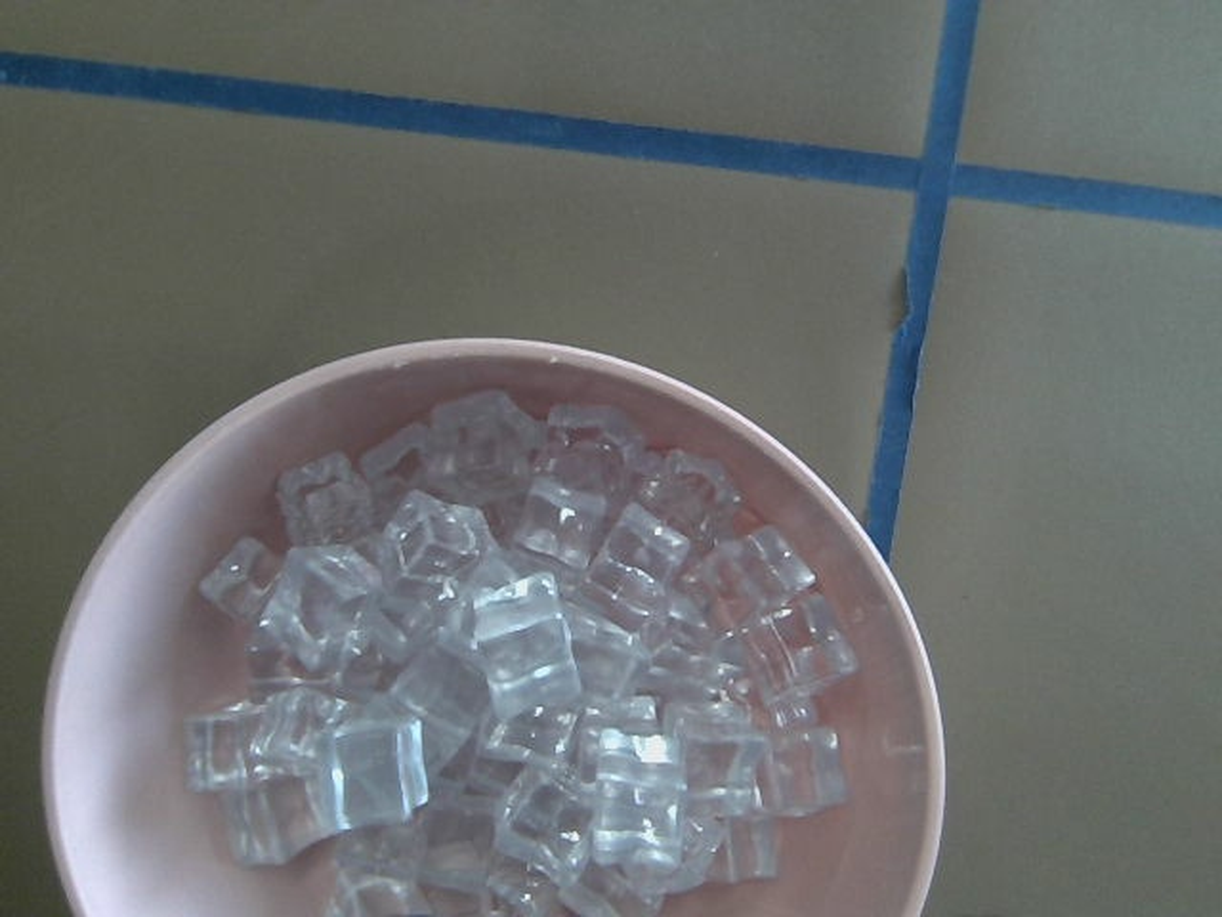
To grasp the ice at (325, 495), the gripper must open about 2 centimeters.
